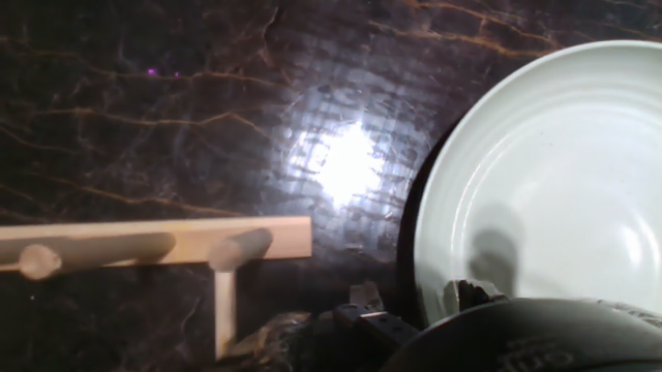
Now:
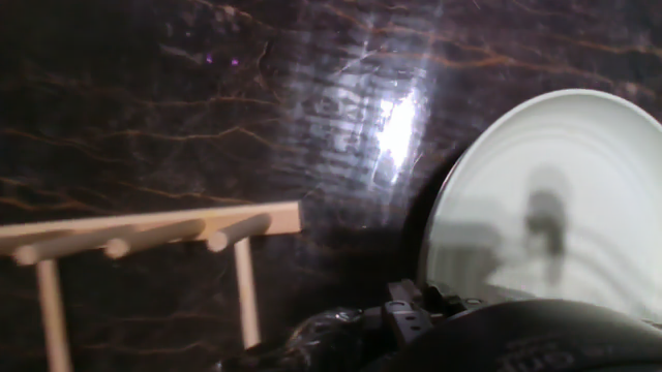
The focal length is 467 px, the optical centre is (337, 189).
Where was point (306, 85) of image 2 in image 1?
[325, 65]
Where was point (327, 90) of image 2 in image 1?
[351, 73]
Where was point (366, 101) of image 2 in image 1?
[401, 91]
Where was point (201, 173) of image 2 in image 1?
[173, 171]
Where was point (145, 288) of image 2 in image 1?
[76, 332]
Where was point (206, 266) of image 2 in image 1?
[167, 301]
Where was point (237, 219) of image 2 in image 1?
[221, 236]
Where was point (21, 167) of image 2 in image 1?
out of view
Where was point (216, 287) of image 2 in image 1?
[181, 334]
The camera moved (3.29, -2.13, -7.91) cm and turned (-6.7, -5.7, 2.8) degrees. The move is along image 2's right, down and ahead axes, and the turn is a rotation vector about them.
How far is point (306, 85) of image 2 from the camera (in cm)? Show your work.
In image 1: (325, 65)
Lens distortion: small
Without the rotation = (325, 65) rotated by (6.7, 5.7, -2.8) degrees = (364, 4)
Parallax in y = 4 − 85 = -81 px
Pixels from centre = 4 − 189 = -185 px
Depth = (focal length × move down − pixels from centre × move ahead) ÷ parallax = (467 × (-2.13) − (-185) × (-7.91)) ÷ (-81) = (-994.71 − 1463.35) ÷ (-81) = -2458.06 ÷ (-81) = 30.3 cm
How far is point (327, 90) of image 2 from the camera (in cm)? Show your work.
In image 1: (351, 73)
Lens distortion: small
Without the rotation = (351, 73) rotated by (6.7, 5.7, -2.8) degrees = (392, 10)
Parallax in y = 10 − 90 = -80 px
Pixels from centre = 10 − 189 = -179 px
Depth = (focal length × move down − pixels from centre × move ahead) ÷ parallax = (467 × (-2.13) − (-179) × (-7.91)) ÷ (-80) = (-994.71 − 1415.89) ÷ (-80) = -2410.6 ÷ (-80) = 30.1 cm
